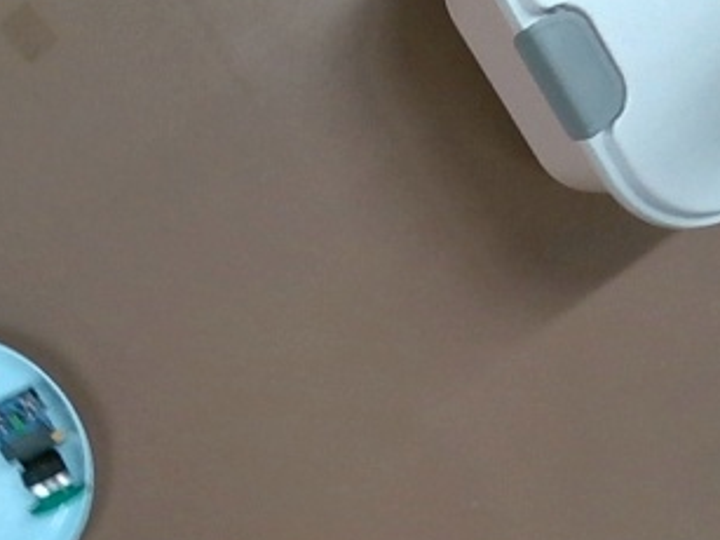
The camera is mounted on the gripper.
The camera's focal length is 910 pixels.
farther-by the spot at pixel (x=606, y=383) vs the spot at pixel (x=674, y=137): 16.6 cm
the spot at pixel (x=580, y=390) z distance from camera: 66.5 cm
viewer distance to the spot at pixel (x=345, y=88): 61.4 cm
